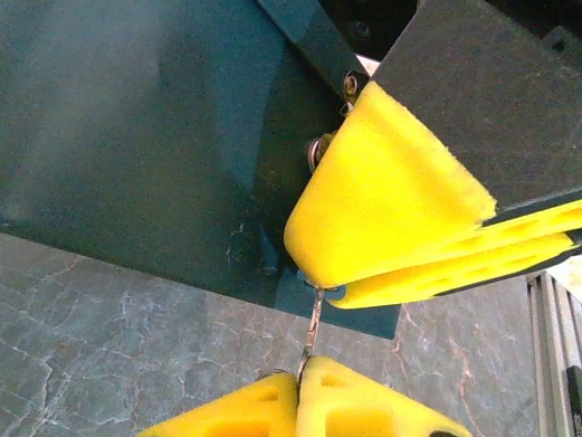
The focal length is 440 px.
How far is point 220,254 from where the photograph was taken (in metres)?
0.091

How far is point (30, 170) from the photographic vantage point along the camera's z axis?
64mm

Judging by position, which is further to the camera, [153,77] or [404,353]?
[404,353]

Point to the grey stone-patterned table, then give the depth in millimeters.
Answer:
[51, 377], 176 millimeters

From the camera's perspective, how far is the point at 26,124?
0.063 metres

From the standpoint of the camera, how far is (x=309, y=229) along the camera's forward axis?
3.41 inches

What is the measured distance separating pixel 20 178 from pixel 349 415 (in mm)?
62

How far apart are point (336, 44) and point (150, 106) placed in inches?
2.14

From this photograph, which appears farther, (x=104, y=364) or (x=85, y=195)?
(x=104, y=364)

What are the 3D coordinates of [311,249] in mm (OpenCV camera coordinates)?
(4, 6, 87)

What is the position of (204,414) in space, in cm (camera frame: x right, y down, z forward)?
(-1.4, 3.2, 7.1)

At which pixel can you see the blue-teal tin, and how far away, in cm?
[110,121], 6.8 cm

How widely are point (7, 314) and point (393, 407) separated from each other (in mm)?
175

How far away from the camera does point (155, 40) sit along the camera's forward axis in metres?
0.073

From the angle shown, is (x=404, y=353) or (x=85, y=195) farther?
(x=404, y=353)

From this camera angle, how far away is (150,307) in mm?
224

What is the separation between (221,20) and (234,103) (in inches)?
0.60

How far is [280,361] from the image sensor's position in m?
0.249

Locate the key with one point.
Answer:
(311, 326)

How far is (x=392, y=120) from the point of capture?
0.082m
